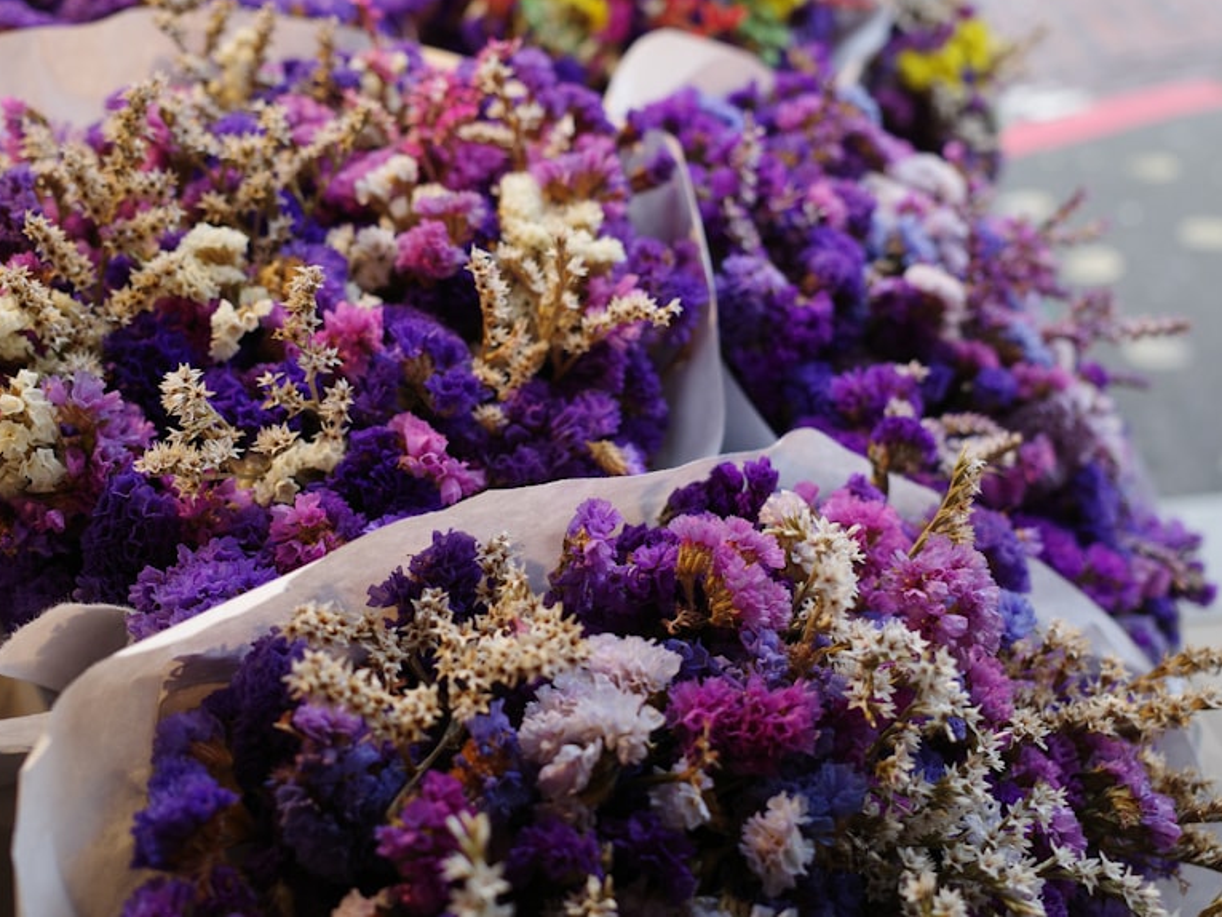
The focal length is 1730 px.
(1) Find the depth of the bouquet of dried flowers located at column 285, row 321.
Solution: Roughly 54.4 centimetres from the viewpoint.
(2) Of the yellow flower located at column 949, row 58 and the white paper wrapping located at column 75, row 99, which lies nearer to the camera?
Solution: Pretty sure it's the white paper wrapping.
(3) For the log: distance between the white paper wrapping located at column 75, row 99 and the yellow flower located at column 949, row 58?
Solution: Somewhere around 46.3 centimetres.
